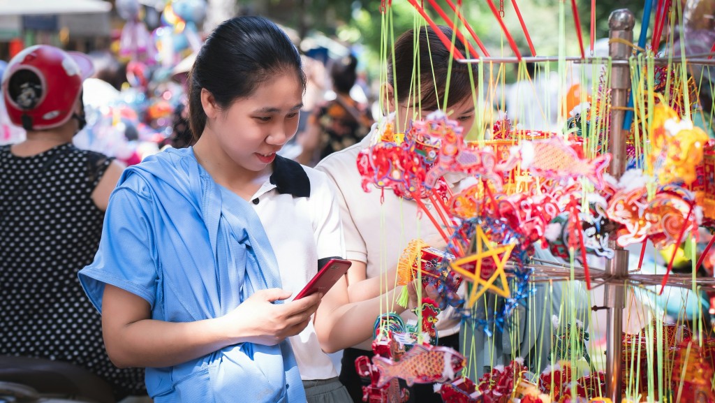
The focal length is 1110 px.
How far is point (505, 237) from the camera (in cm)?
147.3
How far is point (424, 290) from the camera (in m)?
1.709
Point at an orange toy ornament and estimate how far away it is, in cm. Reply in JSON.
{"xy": [674, 146], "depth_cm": 144.2}
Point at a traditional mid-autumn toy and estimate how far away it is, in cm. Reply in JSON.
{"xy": [421, 365], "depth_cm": 155.5}
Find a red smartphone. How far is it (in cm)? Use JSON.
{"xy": [325, 278], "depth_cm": 178.5}
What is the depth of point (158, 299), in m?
1.782
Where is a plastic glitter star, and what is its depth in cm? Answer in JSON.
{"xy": [484, 267], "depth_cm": 146.2}
